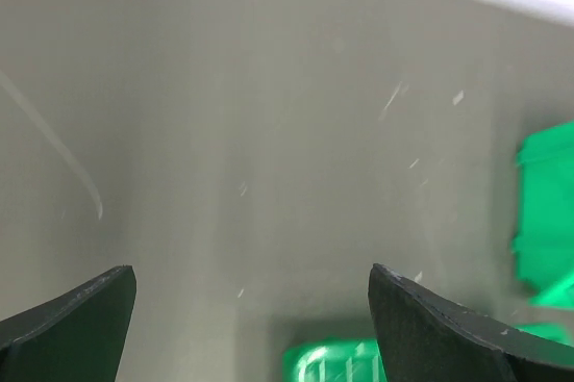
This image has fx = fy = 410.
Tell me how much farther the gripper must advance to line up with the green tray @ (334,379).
Around 0.036 m forward.
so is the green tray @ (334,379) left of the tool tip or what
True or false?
False.
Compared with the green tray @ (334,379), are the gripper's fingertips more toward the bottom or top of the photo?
The gripper's fingertips are closer to the top edge than the green tray @ (334,379).
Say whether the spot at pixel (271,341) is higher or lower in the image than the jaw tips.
In the image, the spot at pixel (271,341) appears lower than the jaw tips.
